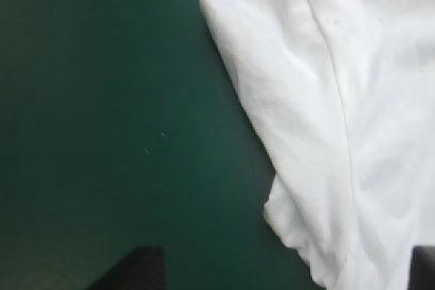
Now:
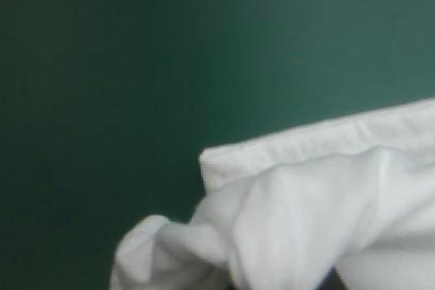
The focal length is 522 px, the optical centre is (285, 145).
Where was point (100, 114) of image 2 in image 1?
out of view
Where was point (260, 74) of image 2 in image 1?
out of view
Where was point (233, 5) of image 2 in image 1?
out of view
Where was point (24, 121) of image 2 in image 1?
out of view
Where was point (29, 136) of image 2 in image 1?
out of view
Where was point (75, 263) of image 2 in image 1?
out of view
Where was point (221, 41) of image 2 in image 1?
out of view
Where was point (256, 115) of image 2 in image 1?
out of view
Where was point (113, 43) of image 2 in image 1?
out of view
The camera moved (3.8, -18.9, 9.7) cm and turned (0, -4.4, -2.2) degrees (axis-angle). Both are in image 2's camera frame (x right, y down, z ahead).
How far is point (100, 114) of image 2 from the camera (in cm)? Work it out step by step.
In image 1: out of view, so can't triangulate
Depth ≈ 25.2 cm
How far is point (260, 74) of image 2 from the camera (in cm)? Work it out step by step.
In image 1: out of view, so can't triangulate
Depth ≈ 25.0 cm
